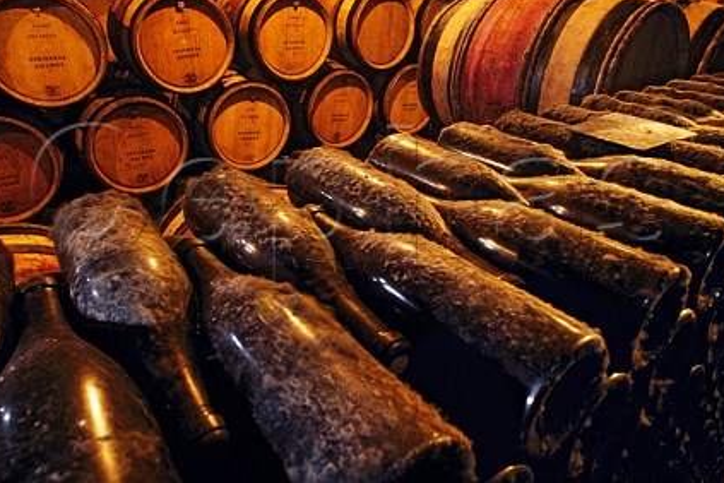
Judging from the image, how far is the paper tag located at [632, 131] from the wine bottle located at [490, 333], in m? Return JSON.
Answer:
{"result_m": 0.449}
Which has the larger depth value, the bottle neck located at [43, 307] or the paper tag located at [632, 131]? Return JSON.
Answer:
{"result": "paper tag"}
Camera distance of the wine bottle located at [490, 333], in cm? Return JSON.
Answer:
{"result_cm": 48.3}
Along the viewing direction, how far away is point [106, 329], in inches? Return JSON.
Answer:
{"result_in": 18.6}
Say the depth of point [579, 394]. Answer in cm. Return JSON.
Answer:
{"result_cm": 50.1}
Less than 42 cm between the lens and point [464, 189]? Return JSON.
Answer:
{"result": false}
